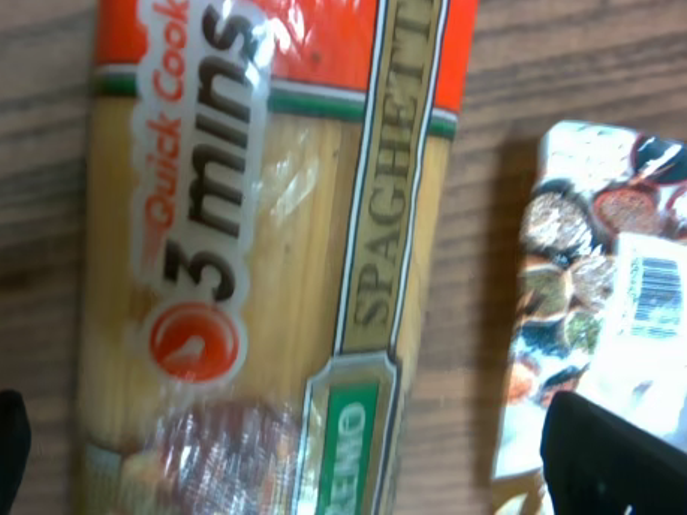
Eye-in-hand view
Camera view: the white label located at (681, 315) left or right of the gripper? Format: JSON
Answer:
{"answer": "right"}
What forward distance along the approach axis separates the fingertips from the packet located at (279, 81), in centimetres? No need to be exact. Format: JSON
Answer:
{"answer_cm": 2}
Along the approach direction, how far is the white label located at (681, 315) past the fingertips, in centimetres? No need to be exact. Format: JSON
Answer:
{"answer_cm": 4}
